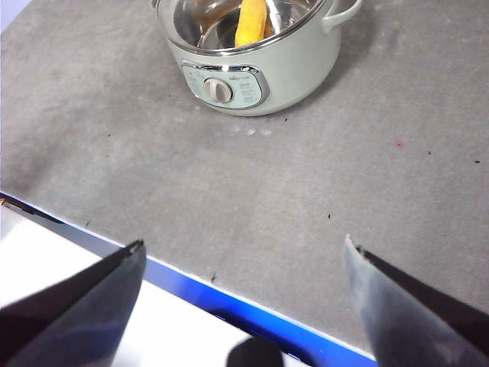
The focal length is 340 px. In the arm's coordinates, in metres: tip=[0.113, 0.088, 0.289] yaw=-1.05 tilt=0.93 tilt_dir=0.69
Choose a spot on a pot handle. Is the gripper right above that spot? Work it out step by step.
Pot handle: pixel (333, 21)
Where the gripper would land: (307, 338)
Error right in the picture ≈ 0.068 m
Error up in the picture ≈ 0.332 m
Picture right, in the arm's axes = (cos(yaw), sin(yaw)) = (cos(-1.05), sin(-1.05)) = (0.498, -0.867)
Picture up, in the arm's axes = (-sin(yaw), cos(yaw)) = (0.867, 0.498)
Move = error right · picture right + error up · picture up = 0.068 · (0.498, -0.867) + 0.332 · (0.867, 0.498) = (0.322, 0.106) m
New position = tip + move = (0.113, 0.088) + (0.322, 0.106) = (0.435, 0.194) m
Distance to move = √(0.322² + 0.106²) = 0.339 m
Lined up (within 0.02 m)? 0.339 ≥ 0.02, so no
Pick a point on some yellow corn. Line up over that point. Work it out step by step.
Yellow corn: pixel (250, 30)
Where the gripper would land: (307, 338)
Error right in the picture ≈ -0.044 m
Error up in the picture ≈ 0.403 m
Picture right, in the arm's axes = (cos(yaw), sin(yaw)) = (cos(-1.05), sin(-1.05)) = (0.498, -0.867)
Picture up, in the arm's axes = (-sin(yaw), cos(yaw)) = (0.867, 0.498)
Move = error right · picture right + error up · picture up = -0.044 · (0.498, -0.867) + 0.403 · (0.867, 0.498) = (0.327, 0.239) m
New position = tip + move = (0.113, 0.088) + (0.327, 0.239) = (0.440, 0.327) m
Distance to move = √(0.327² + 0.239²) = 0.405 m
Already lined up (within 0.02 m)? 0.405 ≥ 0.02, so no
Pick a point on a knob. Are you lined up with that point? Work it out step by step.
Knob: pixel (218, 89)
Where the gripper would land: (307, 338)
Error right in the picture ≈ -0.084 m
Error up in the picture ≈ 0.287 m
Picture right, in the arm's axes = (cos(yaw), sin(yaw)) = (cos(-1.05), sin(-1.05)) = (0.498, -0.867)
Picture up, in the arm's axes = (-sin(yaw), cos(yaw)) = (0.867, 0.498)
Move = error right · picture right + error up · picture up = -0.084 · (0.498, -0.867) + 0.287 · (0.867, 0.498) = (0.207, 0.216) m
New position = tip + move = (0.113, 0.088) + (0.207, 0.216) = (0.320, 0.304) m
Distance to move = √(0.207² + 0.216²) = 0.299 m
Lined up (within 0.02 m)? 0.299 ≥ 0.02, so no
